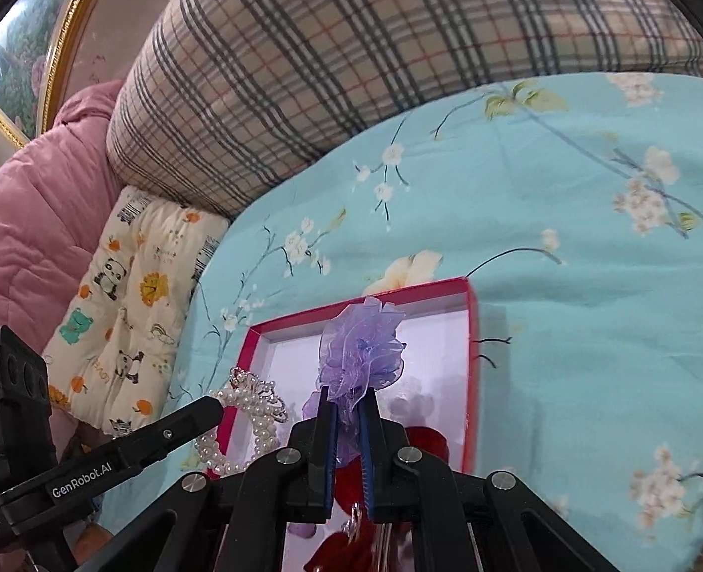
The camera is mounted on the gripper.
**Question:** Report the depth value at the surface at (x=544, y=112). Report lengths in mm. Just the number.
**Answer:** 193

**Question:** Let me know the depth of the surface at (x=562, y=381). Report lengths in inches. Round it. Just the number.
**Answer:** 5

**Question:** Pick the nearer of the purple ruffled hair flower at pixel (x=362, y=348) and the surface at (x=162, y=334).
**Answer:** purple ruffled hair flower at pixel (x=362, y=348)

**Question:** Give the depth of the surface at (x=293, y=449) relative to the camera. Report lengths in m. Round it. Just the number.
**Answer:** 0.08

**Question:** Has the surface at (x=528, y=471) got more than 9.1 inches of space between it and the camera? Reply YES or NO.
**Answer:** NO

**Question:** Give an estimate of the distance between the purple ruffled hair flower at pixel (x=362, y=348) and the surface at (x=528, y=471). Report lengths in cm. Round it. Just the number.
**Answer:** 11

